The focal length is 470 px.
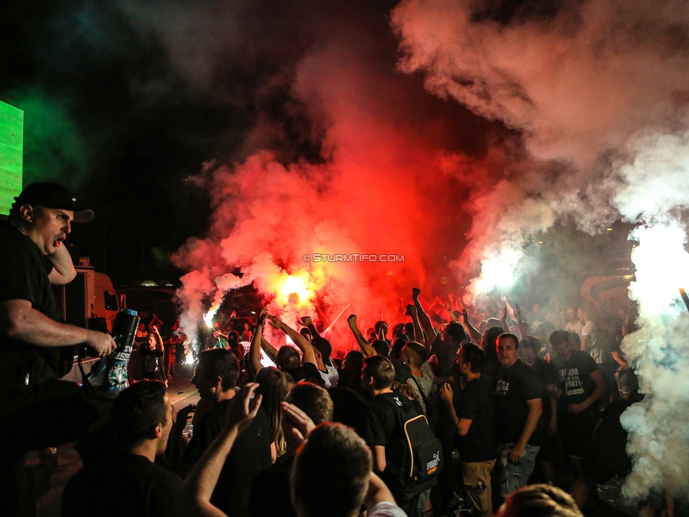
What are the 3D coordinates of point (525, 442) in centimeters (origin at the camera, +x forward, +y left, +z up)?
(430, -168, -171)

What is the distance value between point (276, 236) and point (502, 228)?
824 centimetres

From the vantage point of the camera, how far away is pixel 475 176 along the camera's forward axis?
17.7 meters

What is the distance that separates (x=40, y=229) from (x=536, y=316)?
14681 mm

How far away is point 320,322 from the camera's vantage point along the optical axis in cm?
1781

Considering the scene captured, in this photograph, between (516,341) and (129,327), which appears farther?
(516,341)

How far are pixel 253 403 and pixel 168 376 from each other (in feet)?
51.8

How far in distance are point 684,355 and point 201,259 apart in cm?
1604

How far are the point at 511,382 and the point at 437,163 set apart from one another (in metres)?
14.6

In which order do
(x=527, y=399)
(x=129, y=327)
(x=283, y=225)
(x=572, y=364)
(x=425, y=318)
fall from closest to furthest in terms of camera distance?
(x=129, y=327)
(x=527, y=399)
(x=572, y=364)
(x=425, y=318)
(x=283, y=225)

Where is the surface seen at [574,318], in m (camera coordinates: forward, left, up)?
(10.53, -5.24, -1.37)

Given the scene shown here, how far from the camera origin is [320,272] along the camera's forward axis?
17.8 meters

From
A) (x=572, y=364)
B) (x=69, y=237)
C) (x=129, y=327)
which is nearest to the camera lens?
(x=129, y=327)

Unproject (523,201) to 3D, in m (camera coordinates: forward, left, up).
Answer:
(15.80, -6.10, 1.95)

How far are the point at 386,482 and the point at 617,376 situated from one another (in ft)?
13.7

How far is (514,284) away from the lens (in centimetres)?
1713

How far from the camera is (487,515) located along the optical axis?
166 inches

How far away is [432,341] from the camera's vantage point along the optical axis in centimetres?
712

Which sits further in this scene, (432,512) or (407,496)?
(432,512)

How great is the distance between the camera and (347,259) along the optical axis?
18.3 metres

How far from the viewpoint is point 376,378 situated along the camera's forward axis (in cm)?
372

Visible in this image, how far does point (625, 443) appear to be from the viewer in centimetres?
473

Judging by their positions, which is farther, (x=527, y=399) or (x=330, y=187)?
(x=330, y=187)
